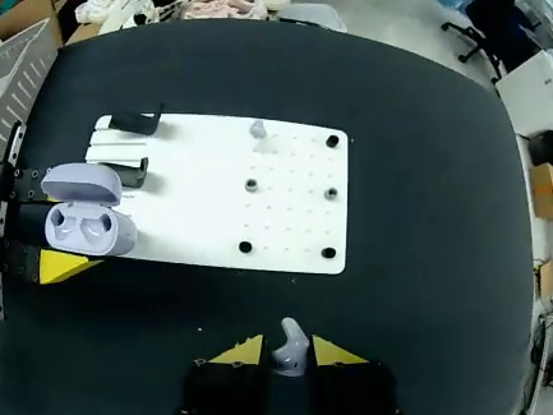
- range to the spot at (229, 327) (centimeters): 24.2
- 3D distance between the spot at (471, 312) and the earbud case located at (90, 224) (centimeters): 41.3
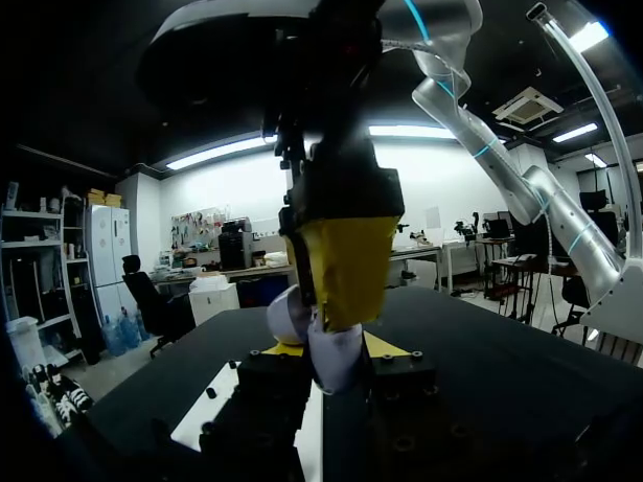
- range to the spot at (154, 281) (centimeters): 244.2
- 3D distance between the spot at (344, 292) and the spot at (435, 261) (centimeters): 262.4
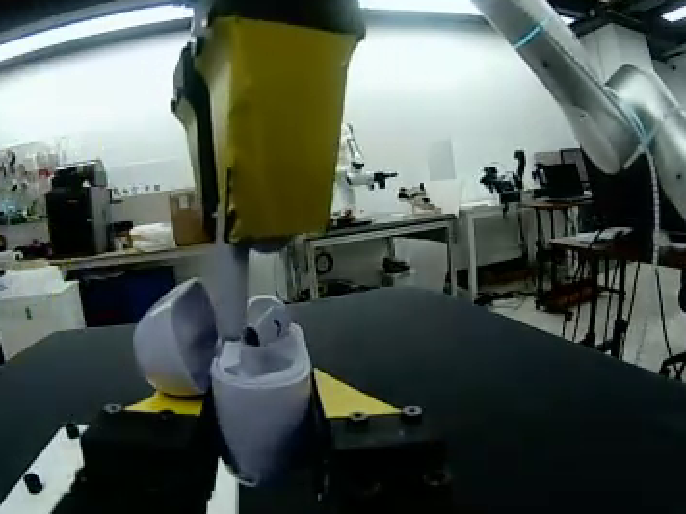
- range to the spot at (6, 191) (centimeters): 245.8
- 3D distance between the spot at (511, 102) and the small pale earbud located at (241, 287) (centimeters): 411.7
